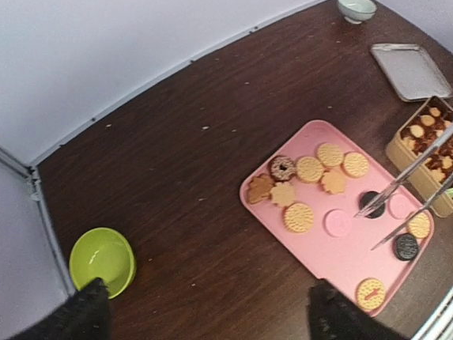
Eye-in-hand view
> is the gripper right of the pink disc near <337, 221>
Options: Yes | No
No
> How much space is there between your fingertips and the black disc near <406, 248>?
Options: 404 millimeters | 214 millimeters | 114 millimeters
404 millimeters
> How far sideways must you move the gripper to be aligned with the pink tray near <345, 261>?
Options: right: 208 millimeters | left: 208 millimeters
right: 208 millimeters
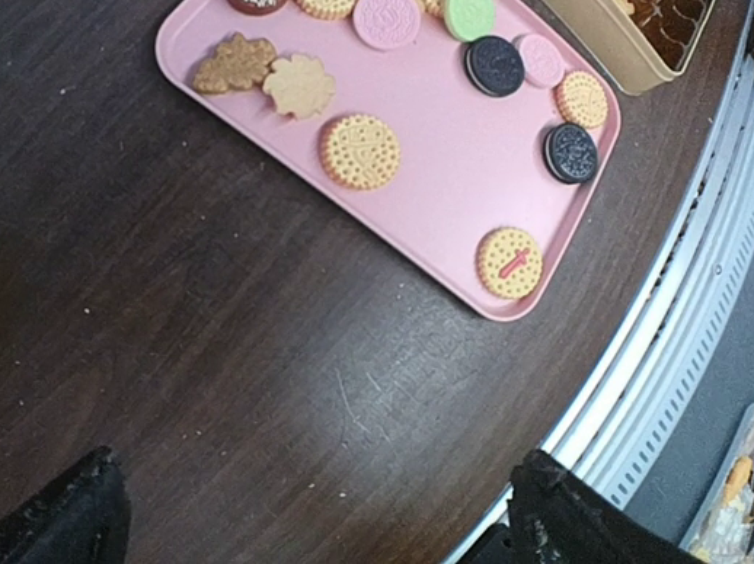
> is the gripper right of the brown leaf-shaped cookie near <237, 66>
Options: Yes | No
Yes
> How much space is there between your fingertips and the pink tray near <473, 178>?
Options: 126 millimeters | 554 millimeters | 265 millimeters
265 millimeters
> How far sideways must you move the gripper to be aligned with the black cookie near <571, 156>?
Options: right: 184 millimeters | left: 184 millimeters
right: 184 millimeters
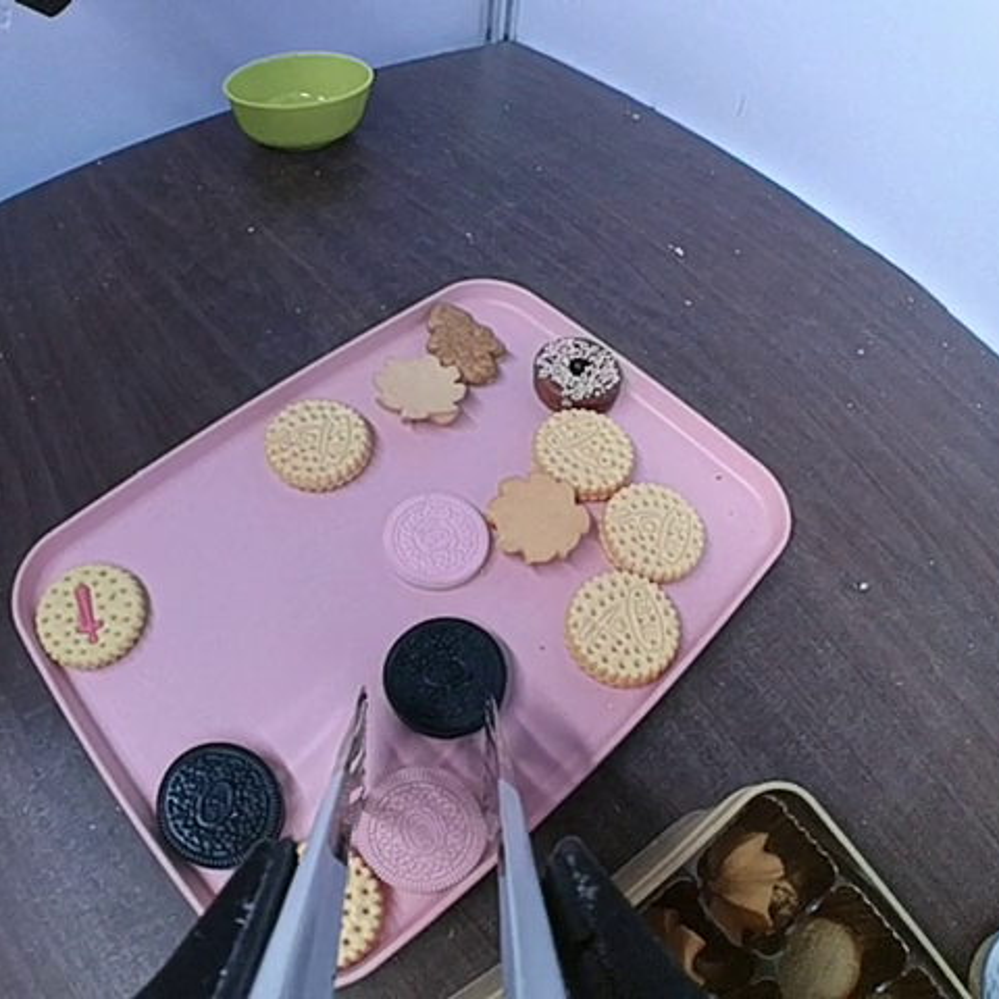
> is the gripper right of the pink tray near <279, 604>
Options: No | Yes
Yes
